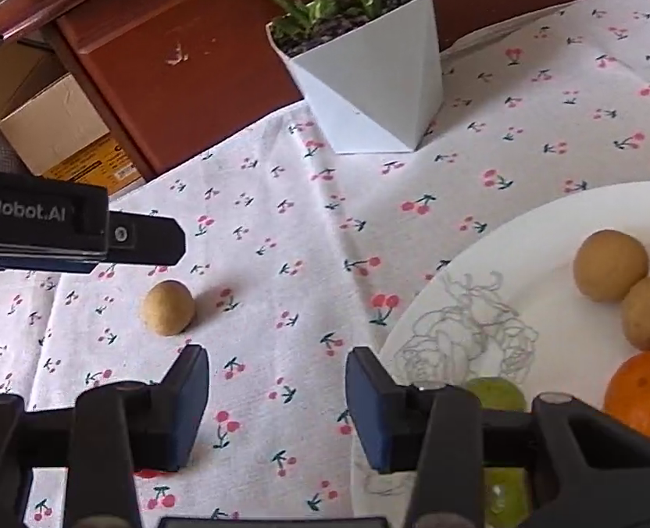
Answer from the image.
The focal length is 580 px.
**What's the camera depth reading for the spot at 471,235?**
27.0 cm

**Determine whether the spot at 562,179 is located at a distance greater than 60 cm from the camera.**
no

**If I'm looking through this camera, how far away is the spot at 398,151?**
34.2 cm

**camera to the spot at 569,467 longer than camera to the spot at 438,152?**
no

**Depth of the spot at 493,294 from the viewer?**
22.6 cm

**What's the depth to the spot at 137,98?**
38.2 cm

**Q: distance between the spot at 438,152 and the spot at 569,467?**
27.2 cm

